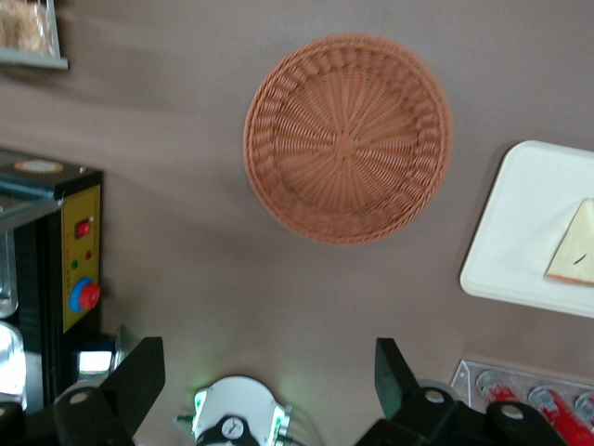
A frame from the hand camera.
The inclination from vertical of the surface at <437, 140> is 31°.
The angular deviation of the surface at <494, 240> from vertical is 90°.
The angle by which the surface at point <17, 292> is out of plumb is 73°.
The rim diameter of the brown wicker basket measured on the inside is 274 mm.
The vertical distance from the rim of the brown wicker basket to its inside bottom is 46 mm.
